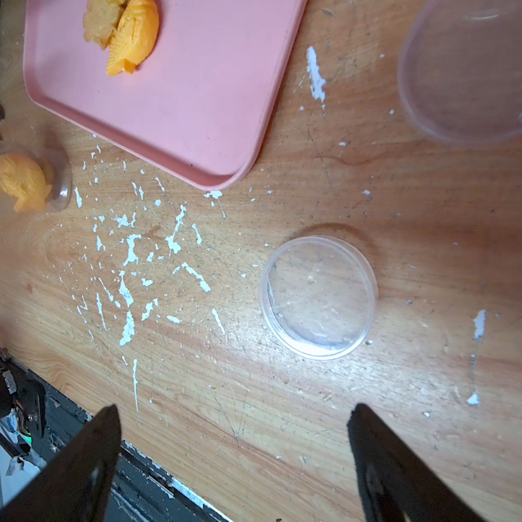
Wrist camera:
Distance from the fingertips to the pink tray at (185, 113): 7.4 inches.
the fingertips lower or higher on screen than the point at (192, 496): Higher.
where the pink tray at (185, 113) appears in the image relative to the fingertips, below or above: Above.
